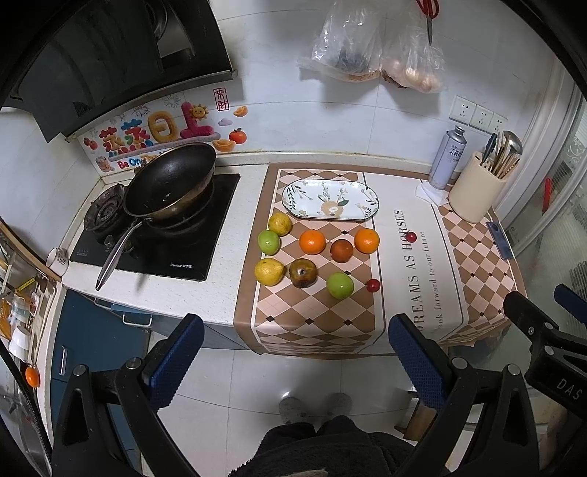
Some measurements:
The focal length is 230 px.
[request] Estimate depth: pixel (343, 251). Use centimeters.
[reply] About 50.7cm
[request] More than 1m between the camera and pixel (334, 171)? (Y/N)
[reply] N
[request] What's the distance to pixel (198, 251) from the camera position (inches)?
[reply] About 22.5in
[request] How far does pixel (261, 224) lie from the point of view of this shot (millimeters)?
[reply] About 619mm
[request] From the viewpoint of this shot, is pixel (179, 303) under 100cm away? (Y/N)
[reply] Y
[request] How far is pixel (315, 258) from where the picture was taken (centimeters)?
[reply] About 55.3cm
